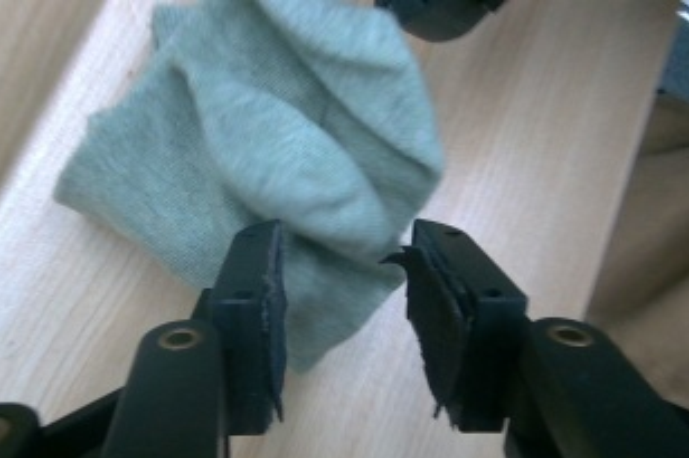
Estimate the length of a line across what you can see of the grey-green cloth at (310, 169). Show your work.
Real span ≈ 6.8 cm
Edge pixels: (153, 57), (399, 232)
Span in pixels = sqrt((399 - 153)^2 + (232 - 57)^2) = 302 px
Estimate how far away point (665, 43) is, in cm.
17.7
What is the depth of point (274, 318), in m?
0.083
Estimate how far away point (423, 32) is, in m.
0.118
